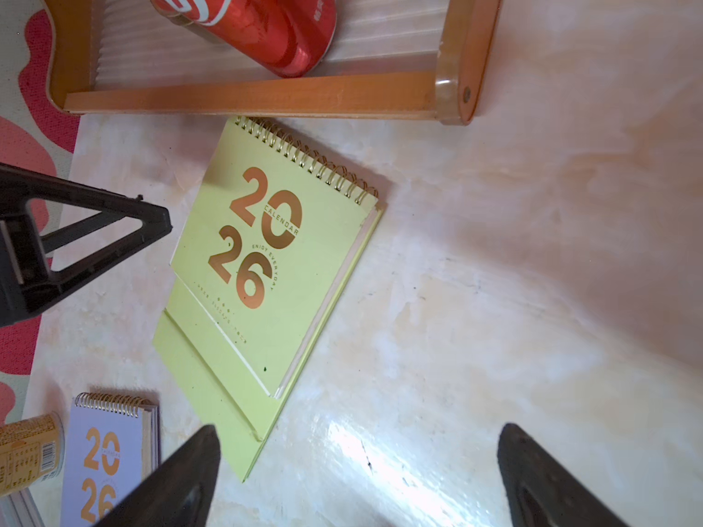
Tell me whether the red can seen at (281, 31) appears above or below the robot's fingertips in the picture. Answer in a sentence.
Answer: The red can seen at (281, 31) appears above the robot's fingertips in the picture.
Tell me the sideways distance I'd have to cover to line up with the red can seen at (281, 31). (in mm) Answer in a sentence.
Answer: In the left-right direction, the red can seen at (281, 31) is displaced from the claw by 45 mm left.
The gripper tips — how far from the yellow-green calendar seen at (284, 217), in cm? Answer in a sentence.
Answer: From the end effector fingertips to the yellow-green calendar seen at (284, 217) it is 14.7 cm.
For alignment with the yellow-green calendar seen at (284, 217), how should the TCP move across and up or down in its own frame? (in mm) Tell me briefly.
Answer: The gripper should go 48 mm left and 24 mm up.
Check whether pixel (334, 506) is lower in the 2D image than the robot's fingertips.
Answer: Yes.
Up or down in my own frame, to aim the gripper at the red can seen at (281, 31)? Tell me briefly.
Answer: The gripper should go up.
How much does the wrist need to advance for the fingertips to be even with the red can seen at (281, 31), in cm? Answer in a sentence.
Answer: Counting only the direction the gripper points, the red can seen at (281, 31) is ahead of the jaw tips by 15.6 cm.
